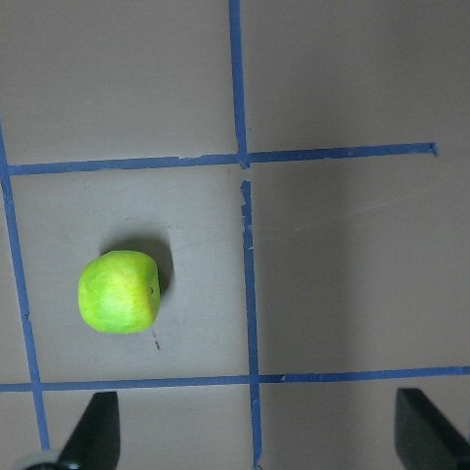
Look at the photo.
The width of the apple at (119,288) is 0.07 meters.
